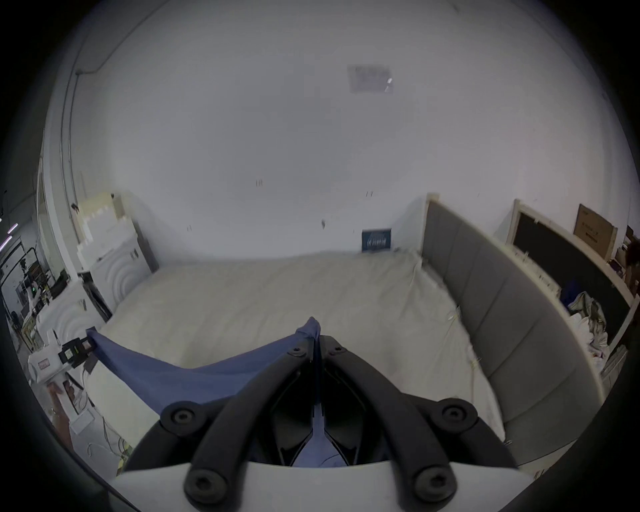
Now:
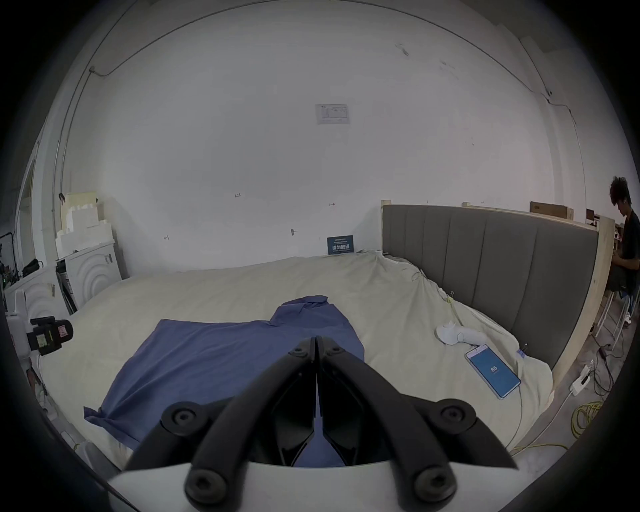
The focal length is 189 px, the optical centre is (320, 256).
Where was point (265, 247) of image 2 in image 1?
[293, 239]
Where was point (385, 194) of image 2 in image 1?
[432, 187]
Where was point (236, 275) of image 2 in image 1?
[262, 277]
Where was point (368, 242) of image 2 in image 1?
[407, 239]
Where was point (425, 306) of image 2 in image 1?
[447, 367]
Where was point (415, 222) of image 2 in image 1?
[464, 249]
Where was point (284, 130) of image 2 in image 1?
[309, 103]
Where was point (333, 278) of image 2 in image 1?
[363, 298]
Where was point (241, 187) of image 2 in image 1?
[262, 174]
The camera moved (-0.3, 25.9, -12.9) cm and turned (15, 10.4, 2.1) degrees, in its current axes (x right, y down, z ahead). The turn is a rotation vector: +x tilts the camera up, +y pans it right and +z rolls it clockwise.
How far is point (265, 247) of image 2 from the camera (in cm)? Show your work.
In image 1: (293, 239)
Lens distortion: small
Without the rotation = (293, 239) rotated by (-15, -10.4, -2.1) degrees = (256, 291)
Disparity in y = 291 - 247 = 44 px
Pixels from centre = 291 - 256 = 35 px
Depth = (focal length * move down - pixels from centre * move ahead) / disparity = (189 * 25.9 - 35 * (-12.9)) / 44 = (4895.1 - (-451.5)) / 44 = 5346.6 / 44 = 121.5 cm
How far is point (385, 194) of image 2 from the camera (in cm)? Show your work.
In image 1: (432, 187)
Lens distortion: too large to triangulate
Estimated depth: about 120.0 cm
